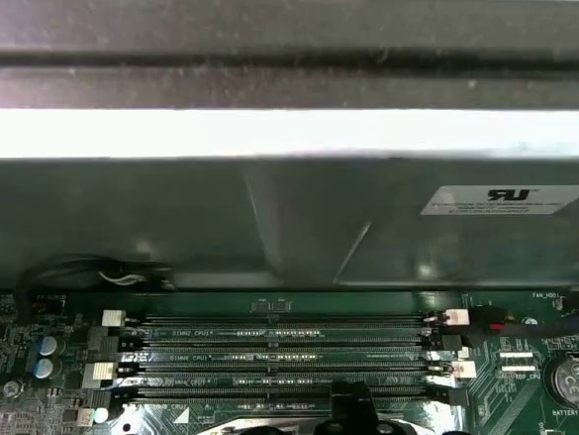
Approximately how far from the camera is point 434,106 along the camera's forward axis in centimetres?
3.9

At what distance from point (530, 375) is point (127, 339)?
17.7 centimetres

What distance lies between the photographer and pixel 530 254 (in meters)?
0.12

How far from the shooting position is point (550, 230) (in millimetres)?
98

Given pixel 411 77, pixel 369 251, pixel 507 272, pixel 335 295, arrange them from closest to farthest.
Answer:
pixel 411 77 < pixel 369 251 < pixel 507 272 < pixel 335 295

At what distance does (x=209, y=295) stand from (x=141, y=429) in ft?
0.20

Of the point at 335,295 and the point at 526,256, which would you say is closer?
the point at 526,256

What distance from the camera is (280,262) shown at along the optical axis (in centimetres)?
13.3

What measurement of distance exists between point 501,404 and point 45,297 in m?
0.21

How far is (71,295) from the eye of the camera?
180mm

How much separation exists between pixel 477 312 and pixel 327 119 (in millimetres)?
151

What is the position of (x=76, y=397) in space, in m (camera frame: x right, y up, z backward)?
(-0.091, -0.077, -0.166)

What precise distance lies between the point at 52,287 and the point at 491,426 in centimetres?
20.2

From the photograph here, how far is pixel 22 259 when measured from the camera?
13.4cm

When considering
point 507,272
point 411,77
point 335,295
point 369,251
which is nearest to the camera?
point 411,77

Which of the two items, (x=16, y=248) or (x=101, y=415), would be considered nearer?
(x=16, y=248)

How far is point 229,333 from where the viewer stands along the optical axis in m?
0.17

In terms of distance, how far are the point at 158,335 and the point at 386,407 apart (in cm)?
10.3

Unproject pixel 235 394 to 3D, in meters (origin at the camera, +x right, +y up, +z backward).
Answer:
(-0.023, -0.076, -0.165)

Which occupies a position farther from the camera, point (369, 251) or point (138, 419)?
point (138, 419)

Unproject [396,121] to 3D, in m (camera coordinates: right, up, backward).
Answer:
(0.011, 0.009, -0.038)

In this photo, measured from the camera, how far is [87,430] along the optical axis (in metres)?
0.16

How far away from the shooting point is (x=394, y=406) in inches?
6.39
